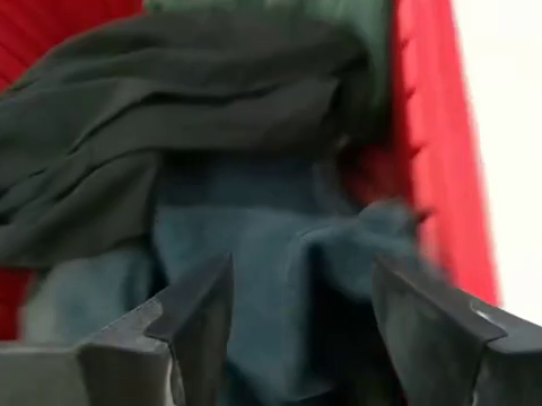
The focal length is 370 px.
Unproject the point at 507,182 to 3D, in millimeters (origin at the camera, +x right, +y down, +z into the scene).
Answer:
(218, -19, 337)

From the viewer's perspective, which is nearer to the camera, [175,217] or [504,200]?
[175,217]

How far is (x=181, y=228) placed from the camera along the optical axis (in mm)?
205

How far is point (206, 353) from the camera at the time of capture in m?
0.077

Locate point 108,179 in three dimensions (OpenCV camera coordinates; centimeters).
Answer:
(-9.5, -1.4, 21.1)

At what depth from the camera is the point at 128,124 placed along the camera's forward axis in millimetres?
223

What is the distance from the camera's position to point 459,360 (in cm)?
6.3

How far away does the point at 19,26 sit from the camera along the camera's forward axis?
38.9cm

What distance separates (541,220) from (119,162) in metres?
0.339

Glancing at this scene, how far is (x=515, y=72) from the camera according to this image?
1.251 feet

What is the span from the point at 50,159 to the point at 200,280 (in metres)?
0.199

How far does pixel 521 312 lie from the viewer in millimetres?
290

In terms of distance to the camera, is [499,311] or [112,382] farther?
[499,311]

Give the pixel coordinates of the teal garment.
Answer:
(242,244)

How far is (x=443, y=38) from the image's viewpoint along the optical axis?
0.602 ft

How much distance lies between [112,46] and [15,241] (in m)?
0.157

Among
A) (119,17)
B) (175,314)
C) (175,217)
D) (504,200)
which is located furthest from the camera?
(119,17)

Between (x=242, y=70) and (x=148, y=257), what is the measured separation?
13.7 cm
